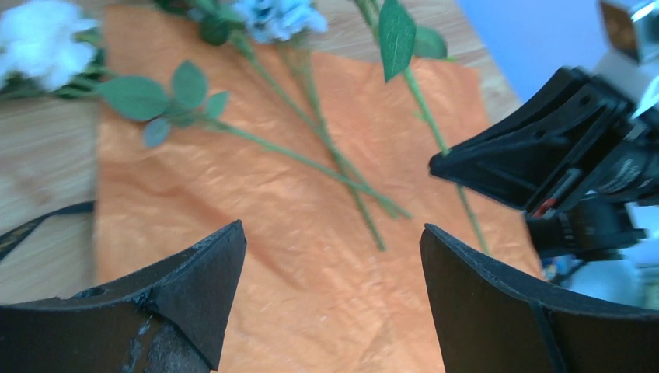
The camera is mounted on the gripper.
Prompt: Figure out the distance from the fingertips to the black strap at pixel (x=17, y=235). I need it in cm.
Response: 25.6 centimetres.

